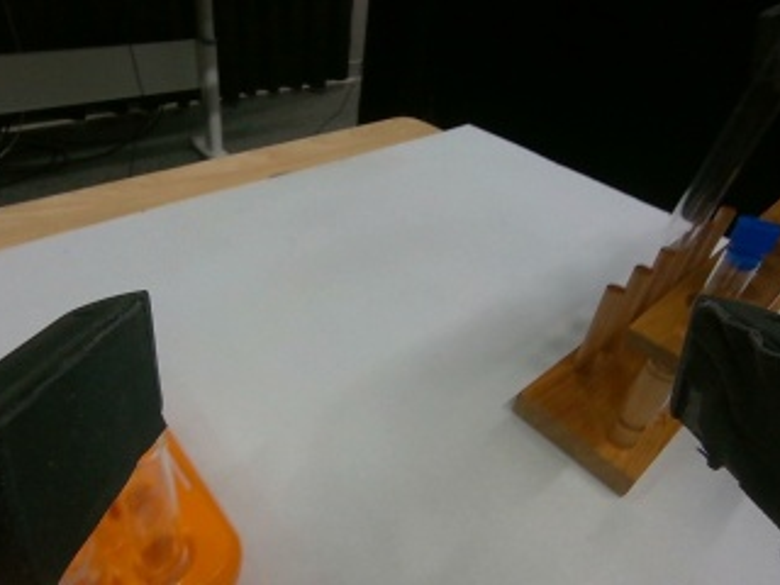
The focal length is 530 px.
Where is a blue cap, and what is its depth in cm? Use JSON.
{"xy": [754, 232], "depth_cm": 21.6}
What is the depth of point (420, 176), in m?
0.513
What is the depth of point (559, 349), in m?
0.334
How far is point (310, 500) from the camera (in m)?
0.237
